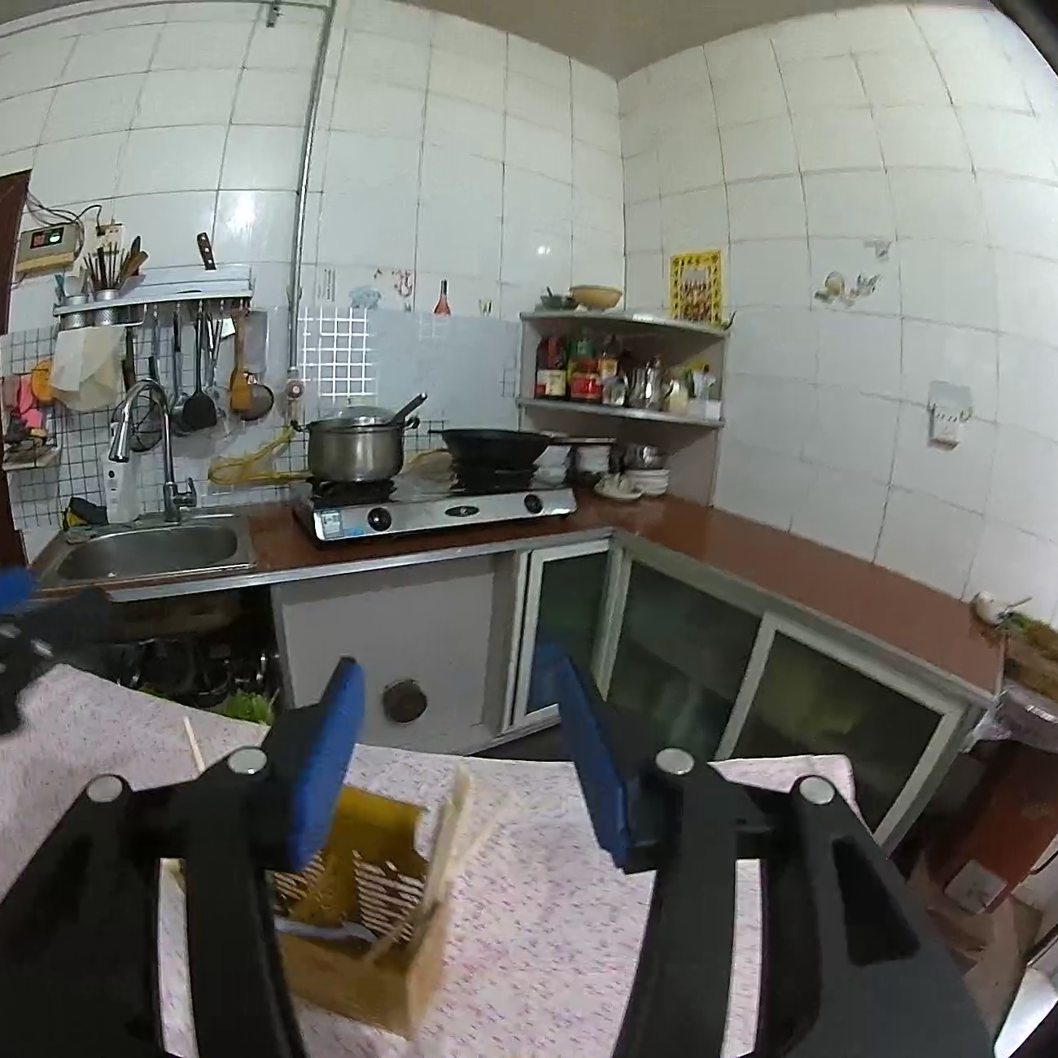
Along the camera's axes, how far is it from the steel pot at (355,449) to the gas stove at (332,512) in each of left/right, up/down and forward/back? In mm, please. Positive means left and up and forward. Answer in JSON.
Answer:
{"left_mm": 29, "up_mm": -154, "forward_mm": -98}
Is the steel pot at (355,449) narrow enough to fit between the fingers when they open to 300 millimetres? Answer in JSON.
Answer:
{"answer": true}
